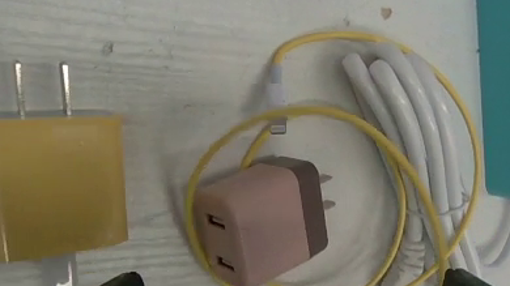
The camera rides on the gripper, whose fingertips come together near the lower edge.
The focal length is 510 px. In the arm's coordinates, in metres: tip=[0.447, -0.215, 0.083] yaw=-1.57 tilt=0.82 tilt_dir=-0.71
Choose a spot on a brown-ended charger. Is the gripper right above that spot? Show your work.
Brown-ended charger: pixel (262, 225)
Spot straight below the gripper: (223, 231)
Offset right in the picture ≈ 0.014 m
Offset up in the picture ≈ 0.001 m
Picture right, in the arm's axes = (cos(yaw), sin(yaw)) = (cos(-1.57), sin(-1.57)) = (0.001, -1.000)
Picture up, in the arm's axes = (-sin(yaw), cos(yaw)) = (1.000, 0.001)
Move = offset right × picture right + offset up × picture up = 0.014 × (0.001, -1.000) + 0.001 × (1.000, 0.001) = (0.001, -0.014) m
Target = tip + move = (0.447, -0.215) + (0.001, -0.014) = (0.448, -0.229) m
Length of the move = √(0.001² + (-0.014)²) = 0.014 m
Lined up (within 0.02 m)? 0.014 < 0.02, so yes
